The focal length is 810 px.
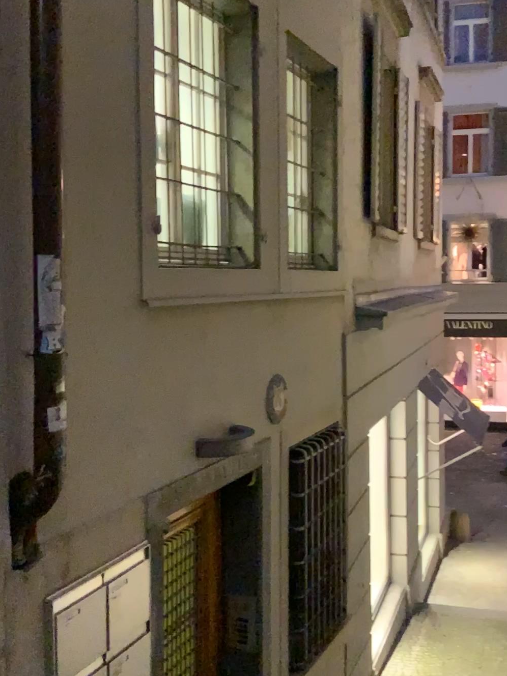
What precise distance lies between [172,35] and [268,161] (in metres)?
1.03

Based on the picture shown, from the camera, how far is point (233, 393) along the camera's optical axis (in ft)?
13.6

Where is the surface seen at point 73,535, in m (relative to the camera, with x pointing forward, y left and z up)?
(2.93, 0.65, -0.71)

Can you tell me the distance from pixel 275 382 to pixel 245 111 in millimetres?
1517

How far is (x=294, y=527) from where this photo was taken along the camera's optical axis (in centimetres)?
496

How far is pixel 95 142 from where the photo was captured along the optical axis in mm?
2989

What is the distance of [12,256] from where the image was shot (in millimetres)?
2554

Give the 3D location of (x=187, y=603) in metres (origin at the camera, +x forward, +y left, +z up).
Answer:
(4.17, 0.33, -1.35)

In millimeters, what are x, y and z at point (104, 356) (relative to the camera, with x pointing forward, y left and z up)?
(3083, 569, -67)

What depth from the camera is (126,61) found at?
3.11m

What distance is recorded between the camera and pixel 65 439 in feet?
9.53

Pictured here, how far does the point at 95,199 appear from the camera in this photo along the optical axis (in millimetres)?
3012

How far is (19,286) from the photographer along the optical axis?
257 centimetres

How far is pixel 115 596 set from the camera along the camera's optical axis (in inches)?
125

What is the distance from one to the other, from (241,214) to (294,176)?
750 mm

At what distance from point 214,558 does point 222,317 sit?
1344mm
